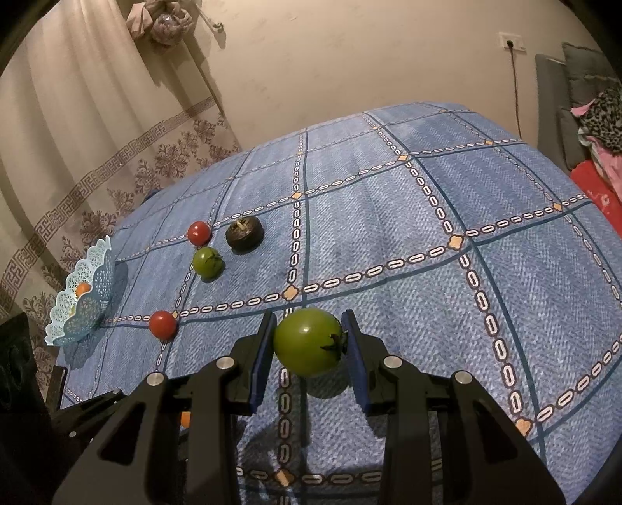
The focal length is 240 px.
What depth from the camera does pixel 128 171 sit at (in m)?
0.528

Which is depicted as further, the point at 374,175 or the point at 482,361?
the point at 374,175

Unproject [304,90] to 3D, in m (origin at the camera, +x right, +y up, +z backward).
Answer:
(-0.019, 0.719, -0.856)

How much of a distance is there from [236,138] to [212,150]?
13.2 cm

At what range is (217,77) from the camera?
805 mm

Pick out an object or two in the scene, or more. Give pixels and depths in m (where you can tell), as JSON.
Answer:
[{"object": "light blue lattice basket", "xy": [84, 307]}, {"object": "dark brown fruit", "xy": [245, 232], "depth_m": 0.217}, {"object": "green tomato", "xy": [307, 346], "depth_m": 0.099}, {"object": "patterned curtain", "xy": [97, 127]}]

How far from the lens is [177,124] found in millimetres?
718

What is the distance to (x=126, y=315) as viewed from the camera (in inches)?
8.71

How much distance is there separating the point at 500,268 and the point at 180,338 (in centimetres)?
24.9

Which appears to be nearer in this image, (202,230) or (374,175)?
(374,175)

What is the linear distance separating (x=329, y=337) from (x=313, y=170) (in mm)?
236

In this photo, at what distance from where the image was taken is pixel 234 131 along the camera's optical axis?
100.1 centimetres

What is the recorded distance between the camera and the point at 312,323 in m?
0.102

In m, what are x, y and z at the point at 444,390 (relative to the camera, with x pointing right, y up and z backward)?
(0.047, -0.046, -0.063)

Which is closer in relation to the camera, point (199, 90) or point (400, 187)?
point (400, 187)

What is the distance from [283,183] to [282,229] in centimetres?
8.9

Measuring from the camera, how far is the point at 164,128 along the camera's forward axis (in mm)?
596

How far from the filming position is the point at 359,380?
0.075 metres
